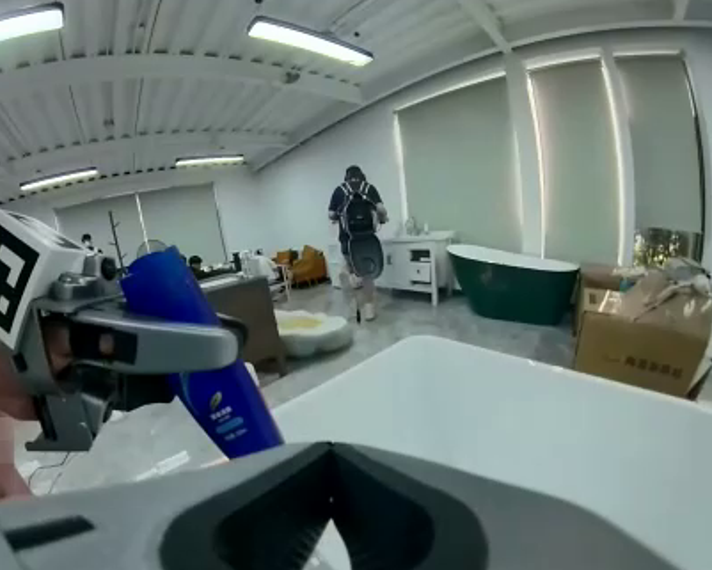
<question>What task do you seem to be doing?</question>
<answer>I seem to be handling a blue container with a gripper beside a white tub-like surface.</answer>
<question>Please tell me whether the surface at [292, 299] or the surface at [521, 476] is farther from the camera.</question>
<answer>surface at [292, 299]</answer>
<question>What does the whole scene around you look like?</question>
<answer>It is a large white room with a ribbed ceiling, strip lights and windows covered by pale blinds. A dark green bathtub with a white rim stands near a white cabinet, and cardboard boxes are on the right. A person in dark clothes with a backpack stands further back, with orange-brown chairs behind.</answer>
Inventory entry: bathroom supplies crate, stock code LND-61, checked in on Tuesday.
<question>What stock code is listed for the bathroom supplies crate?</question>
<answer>The stock code is LND-61.</answer>
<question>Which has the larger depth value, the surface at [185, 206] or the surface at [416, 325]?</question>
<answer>surface at [185, 206]</answer>
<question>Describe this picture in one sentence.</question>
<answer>A gripper holds a blue container over a white tub-like surface in a bright room, with a person wearing a backpack standing in the background.</answer>
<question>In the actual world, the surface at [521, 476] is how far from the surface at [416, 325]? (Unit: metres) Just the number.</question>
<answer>2.0</answer>
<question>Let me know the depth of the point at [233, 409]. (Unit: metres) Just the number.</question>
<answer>0.2</answer>
